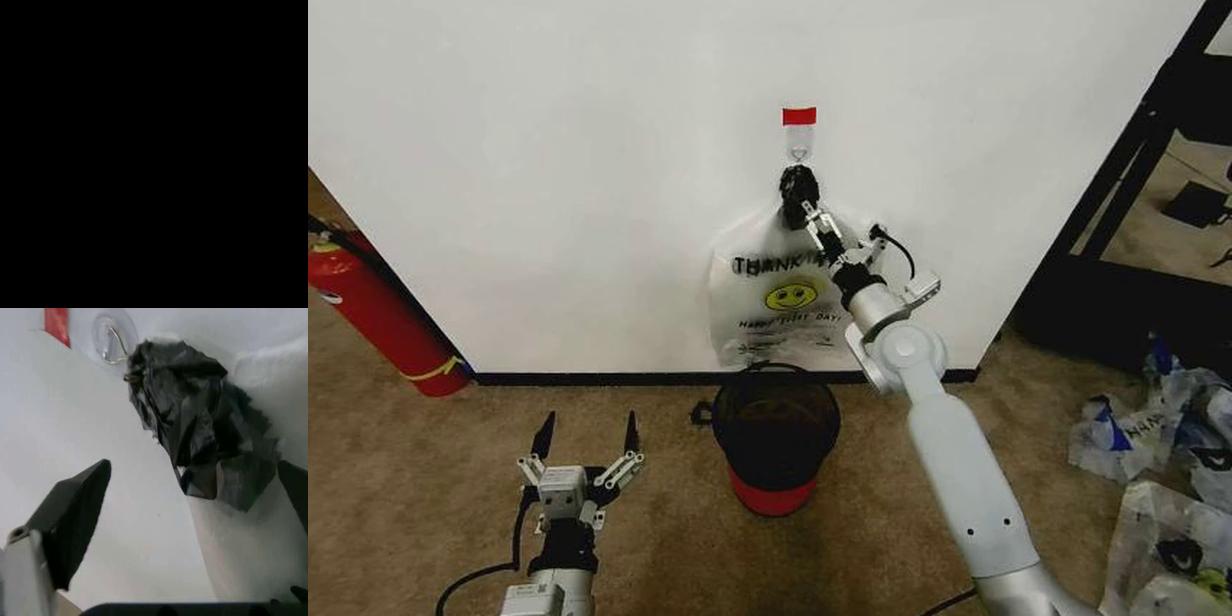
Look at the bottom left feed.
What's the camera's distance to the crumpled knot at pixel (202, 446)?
11.9 cm or so.
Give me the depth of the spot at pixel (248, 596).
About 17.5 cm from the camera.
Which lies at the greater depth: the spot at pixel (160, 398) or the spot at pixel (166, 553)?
That's the spot at pixel (166, 553).
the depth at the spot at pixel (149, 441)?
Approximately 19.3 cm.
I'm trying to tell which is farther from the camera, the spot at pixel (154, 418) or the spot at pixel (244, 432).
Probably the spot at pixel (154, 418).
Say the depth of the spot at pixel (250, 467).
It's roughly 11.8 cm from the lens.
